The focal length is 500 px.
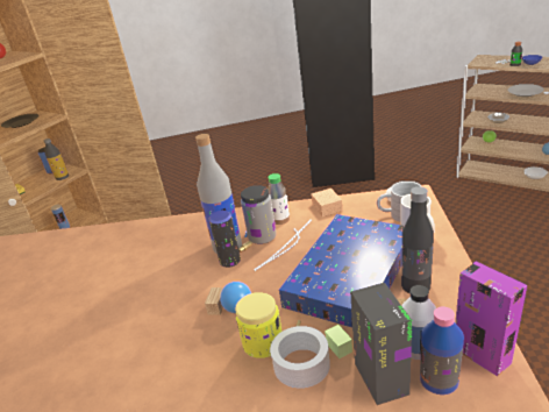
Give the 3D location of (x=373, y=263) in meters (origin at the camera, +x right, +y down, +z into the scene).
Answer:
(0.210, 0.122, 1.045)

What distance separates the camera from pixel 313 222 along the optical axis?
4.278 ft

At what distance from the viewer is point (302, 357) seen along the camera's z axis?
3.006ft

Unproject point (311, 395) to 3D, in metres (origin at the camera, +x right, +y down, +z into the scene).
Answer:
(0.064, 0.327, 0.842)

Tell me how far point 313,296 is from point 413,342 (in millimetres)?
214

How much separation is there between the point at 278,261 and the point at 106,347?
1.404 feet

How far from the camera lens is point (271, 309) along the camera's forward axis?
89.2 cm

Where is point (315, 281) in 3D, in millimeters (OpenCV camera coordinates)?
(86, 155, 1022)

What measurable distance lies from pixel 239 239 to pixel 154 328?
12.40 inches

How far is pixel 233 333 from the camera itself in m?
0.995

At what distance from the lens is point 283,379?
86.5cm

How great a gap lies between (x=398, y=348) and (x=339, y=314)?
0.222 m

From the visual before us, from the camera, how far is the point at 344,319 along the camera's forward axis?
962mm

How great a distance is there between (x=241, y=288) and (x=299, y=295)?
4.80 inches

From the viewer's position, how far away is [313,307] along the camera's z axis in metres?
0.990

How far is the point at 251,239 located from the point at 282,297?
0.850 feet

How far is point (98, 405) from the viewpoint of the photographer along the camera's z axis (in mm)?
882

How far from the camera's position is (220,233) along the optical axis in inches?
44.51
